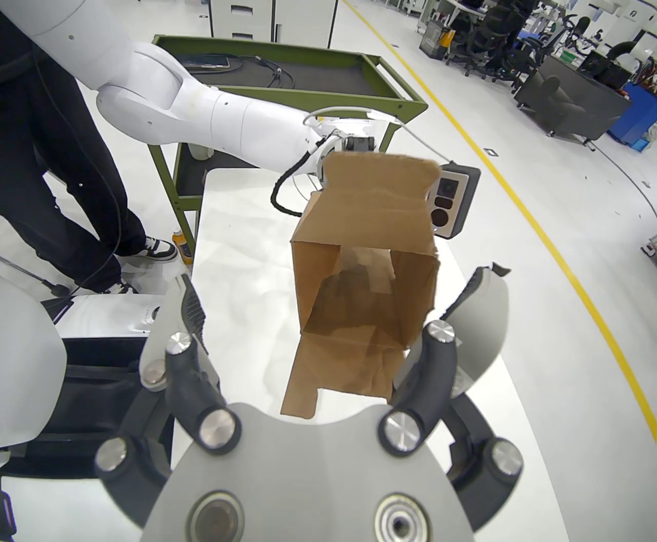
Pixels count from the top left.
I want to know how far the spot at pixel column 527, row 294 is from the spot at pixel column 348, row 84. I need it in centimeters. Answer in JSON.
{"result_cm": 142.7}

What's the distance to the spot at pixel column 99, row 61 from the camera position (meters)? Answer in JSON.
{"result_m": 0.261}

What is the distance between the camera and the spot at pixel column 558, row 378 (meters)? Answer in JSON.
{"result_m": 1.080}

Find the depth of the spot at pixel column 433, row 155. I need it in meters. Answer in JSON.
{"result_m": 1.853}

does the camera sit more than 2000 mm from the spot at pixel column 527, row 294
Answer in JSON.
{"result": false}

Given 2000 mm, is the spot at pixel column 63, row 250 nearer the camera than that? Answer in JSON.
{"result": true}

